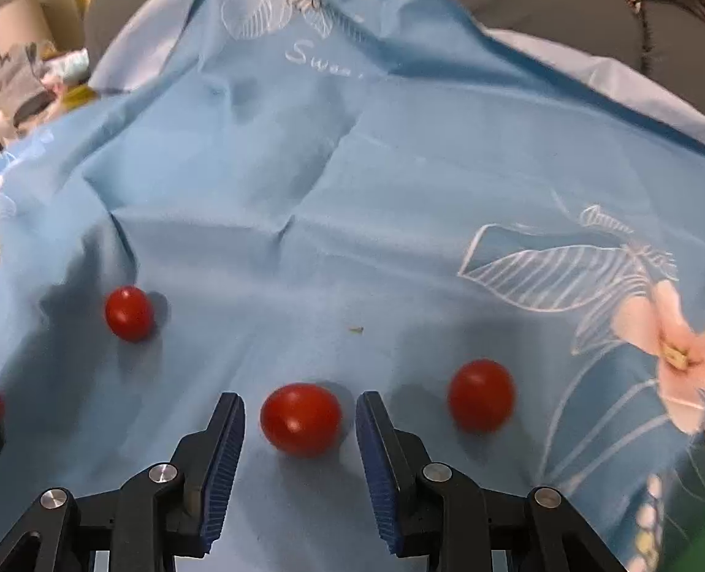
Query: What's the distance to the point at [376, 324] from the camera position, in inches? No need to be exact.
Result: 7 in.
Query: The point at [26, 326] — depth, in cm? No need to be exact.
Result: 14 cm.
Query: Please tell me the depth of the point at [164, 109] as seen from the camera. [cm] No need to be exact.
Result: 31 cm.
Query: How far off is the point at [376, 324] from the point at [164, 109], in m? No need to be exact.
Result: 0.31 m.
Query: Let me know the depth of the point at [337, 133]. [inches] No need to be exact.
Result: 10 in.
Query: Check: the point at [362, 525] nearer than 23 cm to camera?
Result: Yes.
